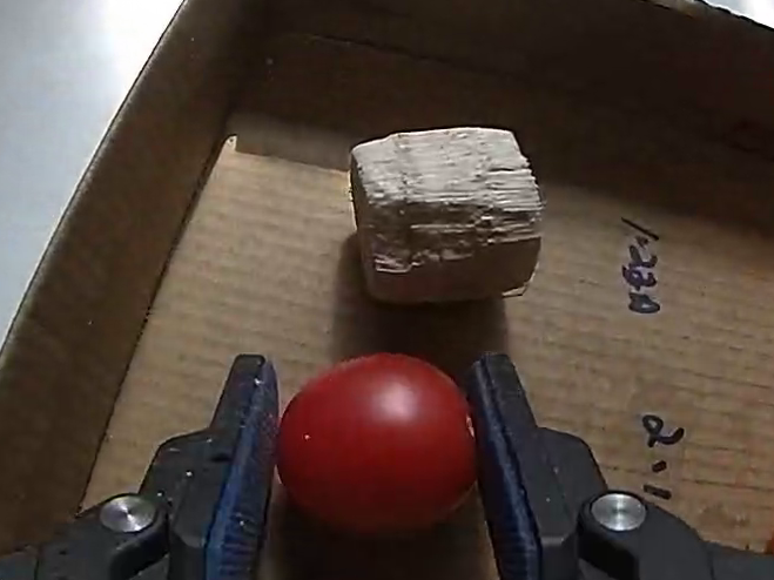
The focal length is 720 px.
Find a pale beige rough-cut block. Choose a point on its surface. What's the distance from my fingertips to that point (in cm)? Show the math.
Where the fingertips would meet: pixel (373, 373), depth ~ 13.1 cm
Pale beige rough-cut block: pixel (445, 207), depth ~ 11.8 cm
Ahead = object depth - fingertip depth = 11.8 - 13.1 = -1.3 cm
Right of the fingertips ~ 1.2 cm
Down from the fingertips ~ -3.1 cm
Total distance = sqrt(ahead**2 + right**2 + down**2) = sqrt((-1.3)**2 + 1.2**2 + (-3.1)**2) = 3.6 cm
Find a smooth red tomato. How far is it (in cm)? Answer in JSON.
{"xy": [374, 435], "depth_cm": 10.2}
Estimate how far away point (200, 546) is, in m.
0.073
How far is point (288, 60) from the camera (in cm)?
16.7
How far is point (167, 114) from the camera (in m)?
0.130
